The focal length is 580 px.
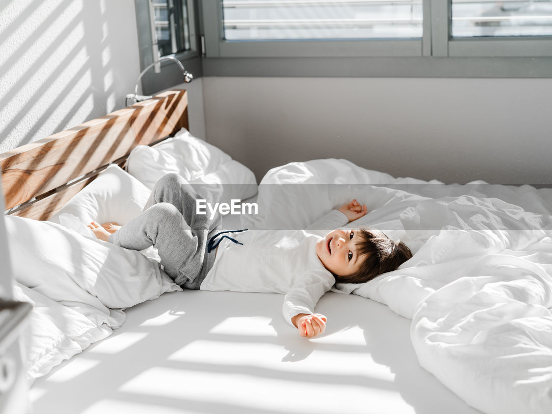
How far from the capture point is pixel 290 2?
2961 mm

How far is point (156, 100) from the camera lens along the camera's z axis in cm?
246

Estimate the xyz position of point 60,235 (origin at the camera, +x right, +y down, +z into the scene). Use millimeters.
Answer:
(-585, 78, 1580)

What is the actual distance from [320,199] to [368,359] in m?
0.90

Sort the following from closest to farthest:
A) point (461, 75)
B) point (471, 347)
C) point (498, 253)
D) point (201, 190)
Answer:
point (471, 347)
point (498, 253)
point (201, 190)
point (461, 75)

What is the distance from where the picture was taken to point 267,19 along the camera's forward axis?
9.91 ft

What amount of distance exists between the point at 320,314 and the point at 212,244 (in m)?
0.53

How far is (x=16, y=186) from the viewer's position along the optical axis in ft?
5.47

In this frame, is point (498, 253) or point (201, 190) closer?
point (498, 253)

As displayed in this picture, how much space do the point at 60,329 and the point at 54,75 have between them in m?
1.01

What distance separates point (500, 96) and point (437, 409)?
1928mm

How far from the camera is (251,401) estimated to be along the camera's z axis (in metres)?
1.19

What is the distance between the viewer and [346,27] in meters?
2.91

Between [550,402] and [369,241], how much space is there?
74 centimetres

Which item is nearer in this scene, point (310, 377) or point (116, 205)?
point (310, 377)

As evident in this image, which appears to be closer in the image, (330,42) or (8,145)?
(8,145)

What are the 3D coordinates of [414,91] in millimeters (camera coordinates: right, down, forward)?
(671, -559, 2833)

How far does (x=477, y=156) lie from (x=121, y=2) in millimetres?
1757

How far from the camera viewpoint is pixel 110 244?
1716 millimetres

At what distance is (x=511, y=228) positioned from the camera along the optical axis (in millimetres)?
1797

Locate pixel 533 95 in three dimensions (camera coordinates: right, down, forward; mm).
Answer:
(1168, -507, 2650)

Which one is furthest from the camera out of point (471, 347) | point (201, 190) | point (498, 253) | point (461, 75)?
point (461, 75)

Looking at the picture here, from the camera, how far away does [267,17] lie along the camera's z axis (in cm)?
302
